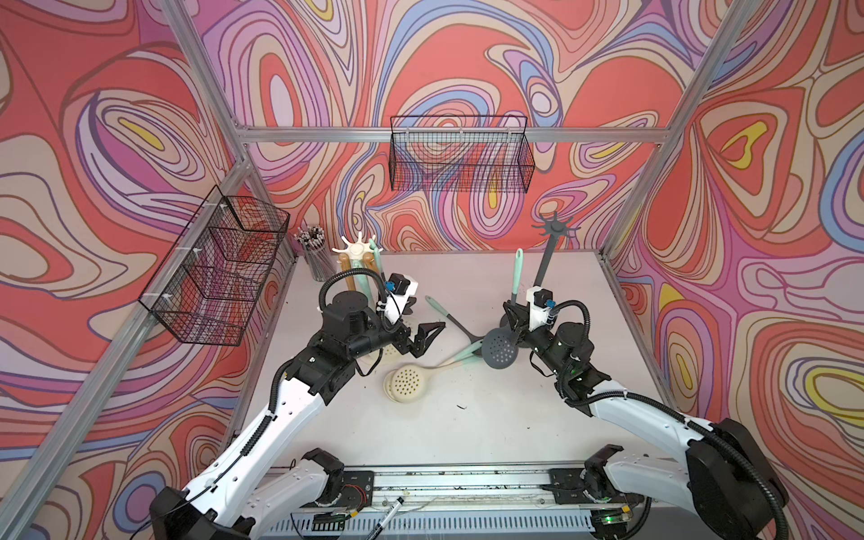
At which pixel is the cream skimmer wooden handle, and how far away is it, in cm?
(368, 259), 65.0 cm
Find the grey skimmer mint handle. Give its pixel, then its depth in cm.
(376, 252), 67.5 cm
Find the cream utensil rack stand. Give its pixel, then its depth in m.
(357, 249), 0.677 m
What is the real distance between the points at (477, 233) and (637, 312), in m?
0.597
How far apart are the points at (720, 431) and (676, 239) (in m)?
0.622
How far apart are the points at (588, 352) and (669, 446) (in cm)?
17.5
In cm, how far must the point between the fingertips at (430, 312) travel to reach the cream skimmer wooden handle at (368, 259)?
16.8
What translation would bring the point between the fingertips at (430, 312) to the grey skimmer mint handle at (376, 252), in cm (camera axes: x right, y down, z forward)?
-11.0, -12.5, -1.4
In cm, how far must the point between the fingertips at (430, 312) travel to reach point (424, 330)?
10.3
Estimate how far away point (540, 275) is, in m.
0.833
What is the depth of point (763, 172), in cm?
66.4
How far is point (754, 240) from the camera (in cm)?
68.1
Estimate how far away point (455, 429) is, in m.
0.837
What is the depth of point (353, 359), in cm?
53.8
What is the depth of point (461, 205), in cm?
112.1
